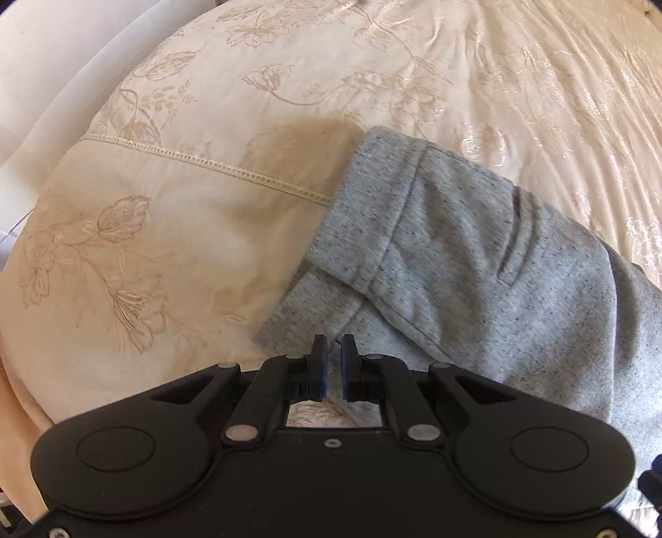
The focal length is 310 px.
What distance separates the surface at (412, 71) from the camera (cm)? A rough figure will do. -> 28
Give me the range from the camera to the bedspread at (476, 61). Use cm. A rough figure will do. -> 30
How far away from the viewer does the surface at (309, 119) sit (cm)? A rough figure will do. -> 26
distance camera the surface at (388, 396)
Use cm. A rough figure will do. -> 8
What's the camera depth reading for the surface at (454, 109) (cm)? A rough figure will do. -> 27
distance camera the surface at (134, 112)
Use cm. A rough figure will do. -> 27
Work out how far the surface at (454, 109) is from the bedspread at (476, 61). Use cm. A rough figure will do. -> 12
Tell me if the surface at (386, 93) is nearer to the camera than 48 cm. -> Yes
